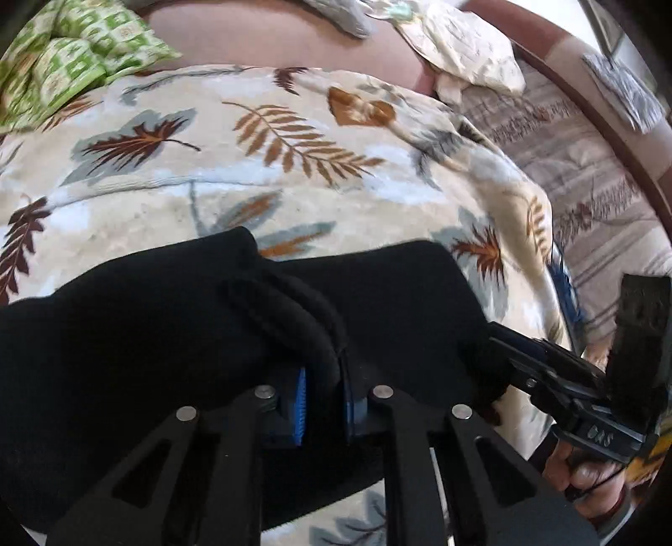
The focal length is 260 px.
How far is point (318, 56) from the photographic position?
0.393 metres

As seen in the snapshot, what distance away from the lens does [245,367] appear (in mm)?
105

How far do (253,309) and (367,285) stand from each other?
66 mm

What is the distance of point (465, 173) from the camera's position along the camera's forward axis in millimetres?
319

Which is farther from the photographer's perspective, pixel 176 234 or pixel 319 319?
pixel 176 234

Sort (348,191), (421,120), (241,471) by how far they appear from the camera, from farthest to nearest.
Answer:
(421,120), (348,191), (241,471)

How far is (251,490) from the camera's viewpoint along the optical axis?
1.59 inches

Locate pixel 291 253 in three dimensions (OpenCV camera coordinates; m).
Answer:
(-0.022, -0.015, 0.177)

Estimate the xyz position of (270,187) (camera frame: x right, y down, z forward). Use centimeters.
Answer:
(-4.3, -7.1, 20.1)

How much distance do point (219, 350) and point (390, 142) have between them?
0.328 metres

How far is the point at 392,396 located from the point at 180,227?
16.2 centimetres

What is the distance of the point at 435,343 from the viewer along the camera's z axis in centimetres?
14.2

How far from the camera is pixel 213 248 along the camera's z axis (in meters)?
0.132

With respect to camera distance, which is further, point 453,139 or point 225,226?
point 453,139

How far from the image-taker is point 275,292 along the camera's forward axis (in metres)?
0.116

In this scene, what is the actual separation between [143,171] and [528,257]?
427mm

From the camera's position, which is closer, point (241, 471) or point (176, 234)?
point (241, 471)

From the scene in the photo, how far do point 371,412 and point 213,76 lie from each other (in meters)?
0.442

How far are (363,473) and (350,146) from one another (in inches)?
11.87

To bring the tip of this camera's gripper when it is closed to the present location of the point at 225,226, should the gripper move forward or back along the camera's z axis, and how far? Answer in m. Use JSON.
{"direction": "forward", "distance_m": 0.039}

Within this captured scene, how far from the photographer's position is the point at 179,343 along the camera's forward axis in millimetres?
104

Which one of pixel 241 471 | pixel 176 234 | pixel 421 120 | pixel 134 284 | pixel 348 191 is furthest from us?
pixel 421 120

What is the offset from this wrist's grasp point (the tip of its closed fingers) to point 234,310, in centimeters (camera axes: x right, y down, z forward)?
(-4.2, -1.8, -1.3)

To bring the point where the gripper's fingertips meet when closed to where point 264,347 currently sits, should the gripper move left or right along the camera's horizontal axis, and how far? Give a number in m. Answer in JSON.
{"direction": "left", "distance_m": 0.026}

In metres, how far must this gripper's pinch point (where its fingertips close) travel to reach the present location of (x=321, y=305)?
0.025

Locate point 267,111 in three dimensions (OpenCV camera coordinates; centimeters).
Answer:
(-6.6, -19.6, 26.1)

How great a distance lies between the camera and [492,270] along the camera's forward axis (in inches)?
9.64
